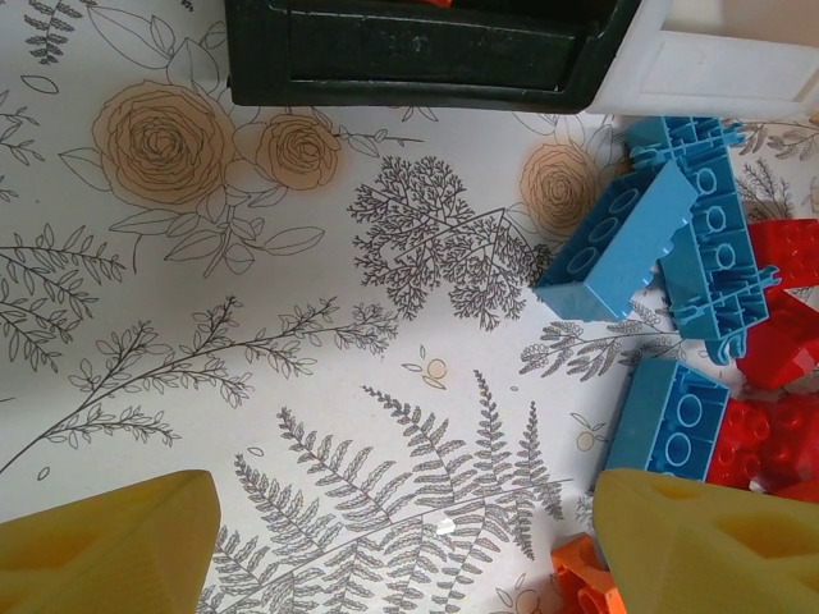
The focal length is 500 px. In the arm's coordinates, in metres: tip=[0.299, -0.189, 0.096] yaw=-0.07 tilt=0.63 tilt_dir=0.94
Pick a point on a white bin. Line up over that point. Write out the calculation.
White bin: at (723, 58)
Where the gripper would land: (334, 426)
Offset right in the image ~ 0.136 m
Offset up in the image ~ 0.132 m
Image right, in the arm's axes = (cos(yaw), sin(yaw)) = (cos(-0.07), sin(-0.07)) = (0.998, -0.070)
Image up, in the arm's axes = (-sin(yaw), cos(yaw)) = (0.070, 0.998)
Move = offset right * image right + offset up * image up = 0.136 * (0.998, -0.070) + 0.132 * (0.070, 0.998) = (0.145, 0.122) m
Target = tip + move = (0.299, -0.189) + (0.145, 0.122) = (0.444, -0.067) m
Length of the move = sqrt(0.145**2 + 0.122**2) = 0.189 m
Already lined up (within 0.02 m)? 0.189 >= 0.02, so no
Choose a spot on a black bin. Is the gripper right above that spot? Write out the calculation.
Black bin: at (410, 58)
Where the gripper would land: (334, 426)
Offset right in the image ~ 0.013 m
Offset up in the image ~ 0.110 m
Image right, in the arm's axes = (cos(yaw), sin(yaw)) = (cos(-0.07), sin(-0.07)) = (0.998, -0.070)
Image up, in the arm's axes = (-sin(yaw), cos(yaw)) = (0.070, 0.998)
Move = offset right * image right + offset up * image up = 0.013 * (0.998, -0.070) + 0.110 * (0.070, 0.998) = (0.021, 0.109) m
Target = tip + move = (0.299, -0.189) + (0.021, 0.109) = (0.320, -0.080) m
Length of the move = sqrt(0.021**2 + 0.109**2) = 0.111 m
Lined up (within 0.02 m)? 0.111 >= 0.02, so no
